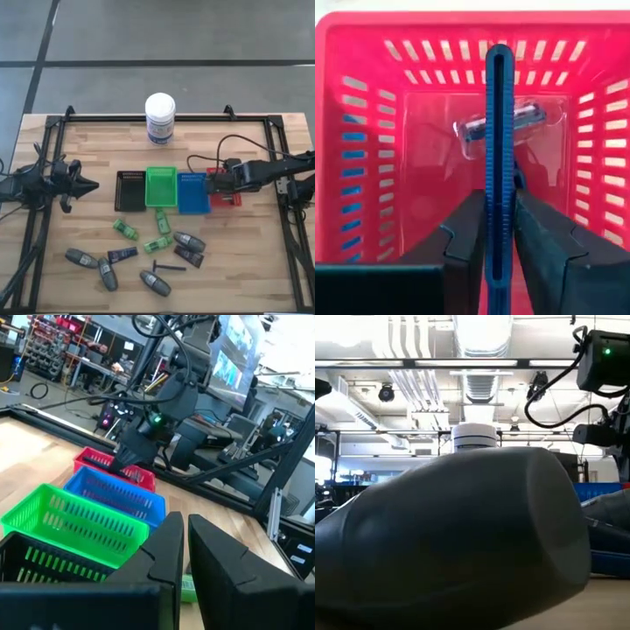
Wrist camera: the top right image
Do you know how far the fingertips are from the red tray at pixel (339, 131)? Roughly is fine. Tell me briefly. approx 7 centimetres
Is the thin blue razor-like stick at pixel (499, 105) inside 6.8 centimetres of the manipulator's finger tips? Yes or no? Yes.
